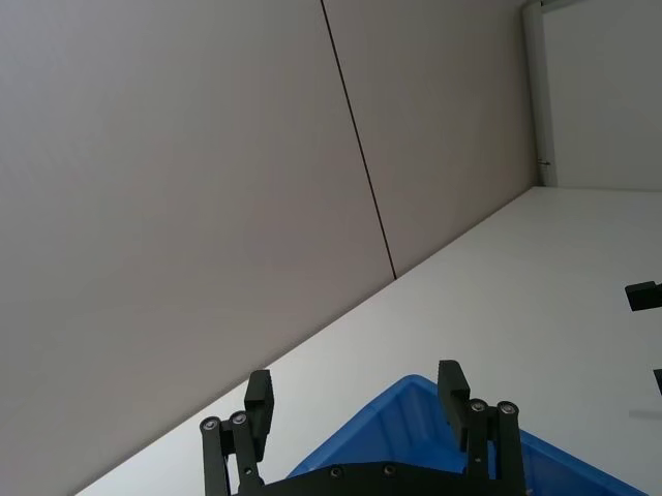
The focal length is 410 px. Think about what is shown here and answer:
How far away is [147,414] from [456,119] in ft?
2.113

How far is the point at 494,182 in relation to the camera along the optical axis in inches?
31.22

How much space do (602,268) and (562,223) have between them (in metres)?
0.162

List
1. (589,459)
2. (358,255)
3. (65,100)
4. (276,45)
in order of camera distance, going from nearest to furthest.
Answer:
(589,459) < (65,100) < (276,45) < (358,255)

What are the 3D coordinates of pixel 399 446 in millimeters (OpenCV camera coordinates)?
(60, 185, 364)

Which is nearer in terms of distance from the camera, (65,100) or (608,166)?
(65,100)

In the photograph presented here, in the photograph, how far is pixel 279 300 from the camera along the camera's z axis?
563 mm

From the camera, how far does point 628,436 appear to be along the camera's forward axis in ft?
1.096

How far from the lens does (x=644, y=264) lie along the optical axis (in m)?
0.530

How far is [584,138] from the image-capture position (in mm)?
747

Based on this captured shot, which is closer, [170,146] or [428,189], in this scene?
[170,146]

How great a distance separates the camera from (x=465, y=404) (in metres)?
0.162

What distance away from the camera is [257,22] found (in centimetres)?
48.9

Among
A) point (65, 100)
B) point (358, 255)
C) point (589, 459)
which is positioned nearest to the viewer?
point (589, 459)

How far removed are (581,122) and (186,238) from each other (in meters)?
0.713

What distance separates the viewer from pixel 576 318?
476mm

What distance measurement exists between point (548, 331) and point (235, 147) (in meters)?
0.431

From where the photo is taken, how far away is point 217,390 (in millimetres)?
527

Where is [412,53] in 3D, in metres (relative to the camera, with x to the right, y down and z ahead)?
(0.123, -0.292, 0.627)

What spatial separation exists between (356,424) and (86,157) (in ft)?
1.201

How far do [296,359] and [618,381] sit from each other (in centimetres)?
36.4

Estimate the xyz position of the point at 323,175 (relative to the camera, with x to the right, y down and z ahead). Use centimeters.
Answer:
(-1.3, -9.4, 57.5)

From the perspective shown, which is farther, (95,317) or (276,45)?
(276,45)
